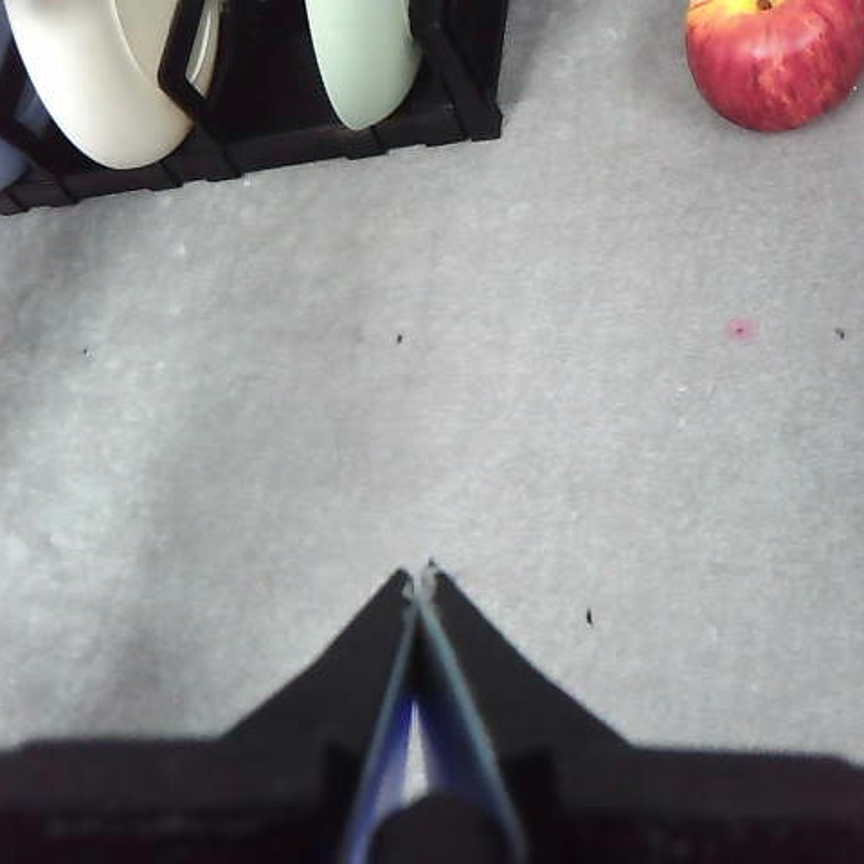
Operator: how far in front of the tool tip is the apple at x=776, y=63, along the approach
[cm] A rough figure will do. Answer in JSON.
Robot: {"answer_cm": 22}
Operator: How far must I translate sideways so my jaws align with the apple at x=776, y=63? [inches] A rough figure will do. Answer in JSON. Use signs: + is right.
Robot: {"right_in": 5}
